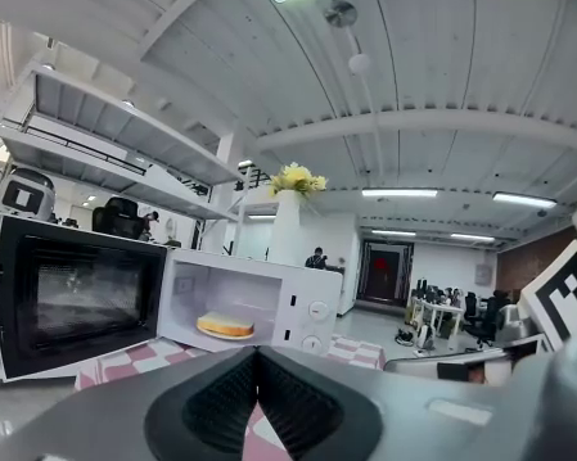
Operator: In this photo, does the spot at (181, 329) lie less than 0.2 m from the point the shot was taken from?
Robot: nope
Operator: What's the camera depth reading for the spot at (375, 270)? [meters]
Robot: 5.35 m
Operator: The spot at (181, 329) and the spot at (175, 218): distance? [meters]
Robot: 3.63 m
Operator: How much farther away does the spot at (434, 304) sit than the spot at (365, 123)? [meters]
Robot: 1.20 m
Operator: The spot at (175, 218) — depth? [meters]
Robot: 3.41 m
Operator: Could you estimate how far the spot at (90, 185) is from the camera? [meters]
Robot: 1.03 m
